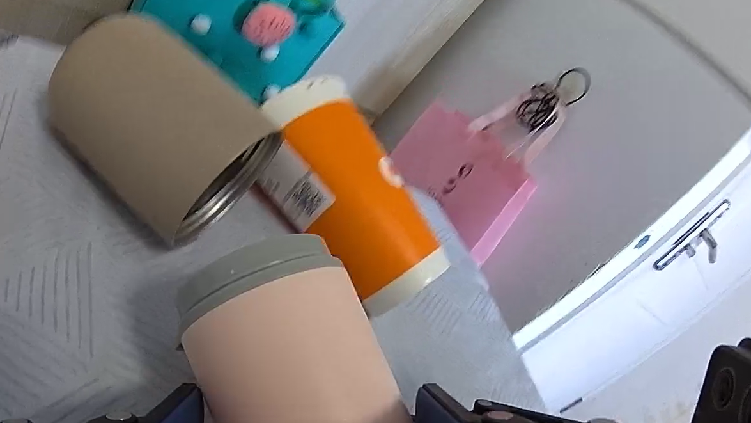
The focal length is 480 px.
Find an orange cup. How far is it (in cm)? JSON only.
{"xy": [337, 190], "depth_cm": 25.9}
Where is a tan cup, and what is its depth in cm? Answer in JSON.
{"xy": [294, 377], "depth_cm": 13.3}
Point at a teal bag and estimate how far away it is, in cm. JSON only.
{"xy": [259, 19], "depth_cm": 59.0}
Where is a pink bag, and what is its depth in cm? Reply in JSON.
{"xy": [447, 155], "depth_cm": 92.2}
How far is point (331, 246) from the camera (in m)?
0.272
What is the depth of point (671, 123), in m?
0.627
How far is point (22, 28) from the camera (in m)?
0.624
